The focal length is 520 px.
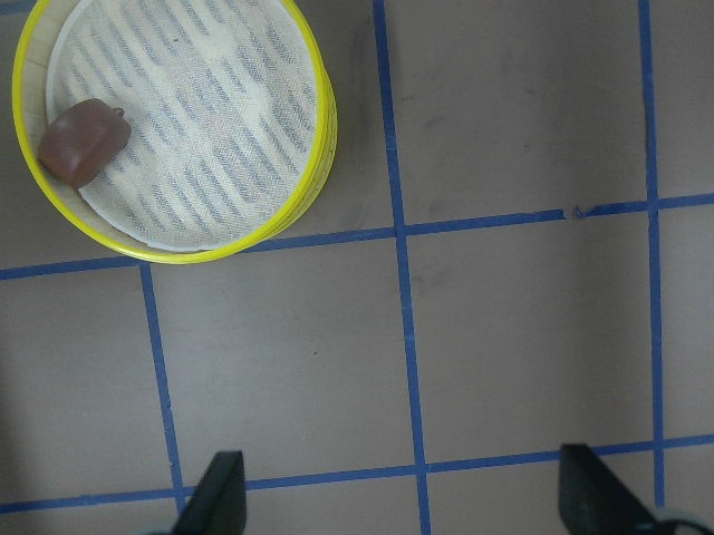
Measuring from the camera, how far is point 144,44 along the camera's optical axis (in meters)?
0.380

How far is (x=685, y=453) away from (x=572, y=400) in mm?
131

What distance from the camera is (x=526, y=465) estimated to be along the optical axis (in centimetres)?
51.8

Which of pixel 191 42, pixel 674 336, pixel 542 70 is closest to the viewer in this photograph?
pixel 191 42

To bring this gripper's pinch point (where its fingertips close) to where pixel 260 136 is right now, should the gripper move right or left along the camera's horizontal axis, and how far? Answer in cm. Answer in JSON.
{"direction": "left", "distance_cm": 8.9}

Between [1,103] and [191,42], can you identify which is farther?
[1,103]

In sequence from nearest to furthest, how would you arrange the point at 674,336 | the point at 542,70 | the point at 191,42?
the point at 191,42 → the point at 542,70 → the point at 674,336

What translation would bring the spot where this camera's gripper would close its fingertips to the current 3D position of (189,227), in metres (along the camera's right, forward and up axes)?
(-0.146, 0.239, 0.088)

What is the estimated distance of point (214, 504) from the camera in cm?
11.7

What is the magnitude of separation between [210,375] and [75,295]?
14.9 cm

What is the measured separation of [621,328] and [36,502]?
0.613 m

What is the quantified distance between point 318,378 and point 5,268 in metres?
0.318

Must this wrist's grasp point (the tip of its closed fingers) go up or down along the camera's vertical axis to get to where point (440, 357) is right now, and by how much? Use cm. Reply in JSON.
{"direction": "down", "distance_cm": 3.1}

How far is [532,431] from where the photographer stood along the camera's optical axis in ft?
1.685

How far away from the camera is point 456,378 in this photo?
0.506 meters

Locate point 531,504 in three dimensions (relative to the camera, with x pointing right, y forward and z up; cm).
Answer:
(17.1, 52.4, -24.5)

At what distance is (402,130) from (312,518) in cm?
39.6

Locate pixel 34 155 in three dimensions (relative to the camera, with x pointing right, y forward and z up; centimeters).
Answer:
(-22.9, 35.6, 7.6)

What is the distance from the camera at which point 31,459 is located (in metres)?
0.517

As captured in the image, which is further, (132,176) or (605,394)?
(605,394)

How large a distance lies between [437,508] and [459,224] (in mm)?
290

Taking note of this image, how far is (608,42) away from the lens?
46.3 cm

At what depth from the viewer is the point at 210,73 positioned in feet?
1.258

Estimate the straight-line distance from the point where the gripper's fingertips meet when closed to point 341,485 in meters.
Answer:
0.398

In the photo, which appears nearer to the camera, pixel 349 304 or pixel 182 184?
pixel 182 184

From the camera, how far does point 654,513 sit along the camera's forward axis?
52.6 centimetres

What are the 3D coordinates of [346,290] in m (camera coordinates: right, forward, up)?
(-0.017, 0.494, -0.025)
